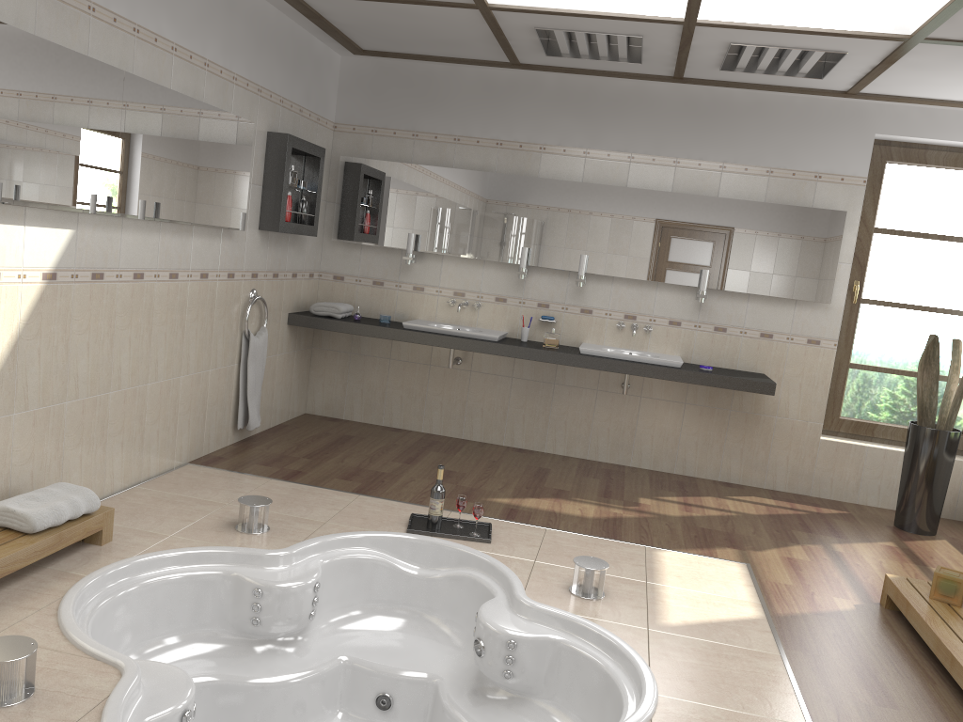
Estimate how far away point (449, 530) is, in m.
4.023
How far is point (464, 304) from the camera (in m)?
5.804
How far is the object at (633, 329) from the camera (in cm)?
564.6
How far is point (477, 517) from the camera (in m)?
3.957
